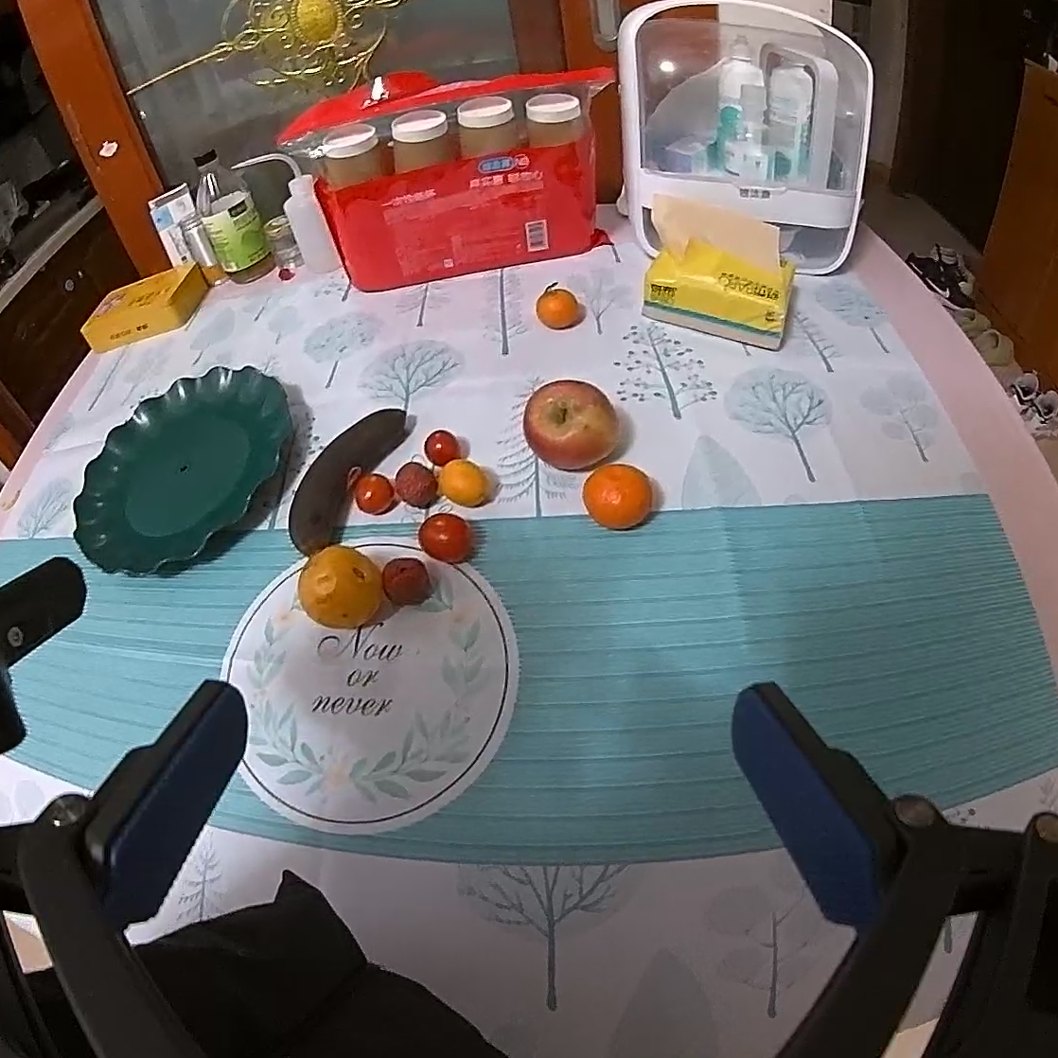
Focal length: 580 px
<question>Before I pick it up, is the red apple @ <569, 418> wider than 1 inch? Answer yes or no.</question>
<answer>Yes</answer>
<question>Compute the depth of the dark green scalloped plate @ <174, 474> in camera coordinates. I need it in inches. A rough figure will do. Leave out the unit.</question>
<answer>19</answer>
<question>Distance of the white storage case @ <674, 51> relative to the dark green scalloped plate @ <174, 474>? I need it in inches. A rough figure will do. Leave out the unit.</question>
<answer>25</answer>
